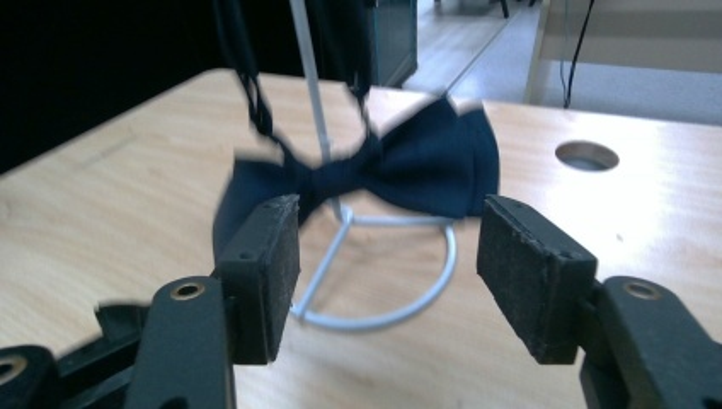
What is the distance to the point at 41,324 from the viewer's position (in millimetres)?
245

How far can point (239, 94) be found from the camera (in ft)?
1.67

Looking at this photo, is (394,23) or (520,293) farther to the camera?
(394,23)

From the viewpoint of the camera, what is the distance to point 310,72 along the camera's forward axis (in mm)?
190

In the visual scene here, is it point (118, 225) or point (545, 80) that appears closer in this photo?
point (118, 225)

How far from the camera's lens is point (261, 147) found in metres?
0.39

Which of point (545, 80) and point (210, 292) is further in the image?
point (545, 80)

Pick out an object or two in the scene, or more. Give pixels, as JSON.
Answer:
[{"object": "dark bow tie", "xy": [409, 167]}]

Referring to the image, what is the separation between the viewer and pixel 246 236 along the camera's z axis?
78mm

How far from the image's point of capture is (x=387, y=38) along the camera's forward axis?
62.17 inches

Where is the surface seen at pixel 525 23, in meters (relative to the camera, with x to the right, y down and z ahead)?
(1.165, -1.278, 2.596)

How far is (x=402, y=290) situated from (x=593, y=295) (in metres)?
0.17

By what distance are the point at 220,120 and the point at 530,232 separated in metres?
0.44

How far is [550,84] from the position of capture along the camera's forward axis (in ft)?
5.77

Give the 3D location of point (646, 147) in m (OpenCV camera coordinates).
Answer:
(0.250, -0.050, 0.321)

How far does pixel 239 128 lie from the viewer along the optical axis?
432mm

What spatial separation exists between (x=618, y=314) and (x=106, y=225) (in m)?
0.37
